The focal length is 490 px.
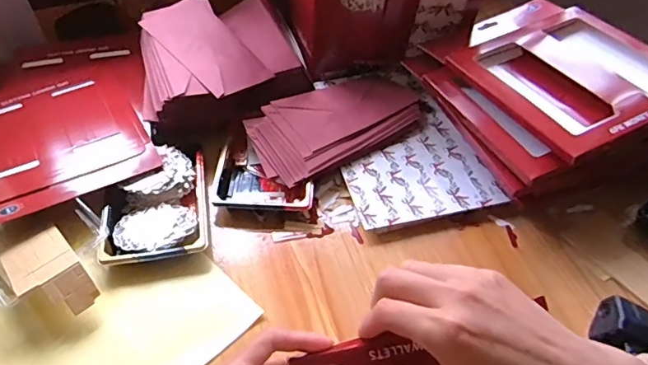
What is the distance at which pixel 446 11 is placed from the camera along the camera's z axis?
2.081ft

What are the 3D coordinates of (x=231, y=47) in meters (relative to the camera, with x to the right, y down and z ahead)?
(-0.121, -0.174, 0.626)

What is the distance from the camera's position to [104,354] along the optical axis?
1.403 ft

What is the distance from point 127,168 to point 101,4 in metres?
0.37

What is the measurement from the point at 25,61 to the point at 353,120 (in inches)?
19.94

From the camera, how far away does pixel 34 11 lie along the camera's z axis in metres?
0.73

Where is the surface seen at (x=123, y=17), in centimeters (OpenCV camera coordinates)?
(-33.4, -27.2, 78.4)

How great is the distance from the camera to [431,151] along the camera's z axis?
23.79 inches

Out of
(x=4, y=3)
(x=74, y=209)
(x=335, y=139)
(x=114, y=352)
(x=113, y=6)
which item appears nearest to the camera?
(x=114, y=352)

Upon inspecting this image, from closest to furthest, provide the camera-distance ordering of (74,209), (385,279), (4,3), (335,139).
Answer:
(385,279), (74,209), (335,139), (4,3)

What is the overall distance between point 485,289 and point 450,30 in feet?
1.45

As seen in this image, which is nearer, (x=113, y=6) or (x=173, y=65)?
(x=173, y=65)

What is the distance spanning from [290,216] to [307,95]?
0.565ft

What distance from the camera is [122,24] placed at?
78.8 cm

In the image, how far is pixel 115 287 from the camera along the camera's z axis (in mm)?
463

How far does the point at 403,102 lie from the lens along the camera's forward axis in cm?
66.1

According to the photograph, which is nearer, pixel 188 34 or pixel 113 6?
pixel 188 34

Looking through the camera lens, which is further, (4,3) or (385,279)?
(4,3)

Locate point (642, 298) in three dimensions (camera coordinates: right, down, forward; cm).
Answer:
(29.5, 10.9, 48.8)

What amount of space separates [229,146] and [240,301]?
0.668 feet

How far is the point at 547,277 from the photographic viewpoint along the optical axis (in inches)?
19.88

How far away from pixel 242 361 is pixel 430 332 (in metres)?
0.11

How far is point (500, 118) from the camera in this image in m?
0.53
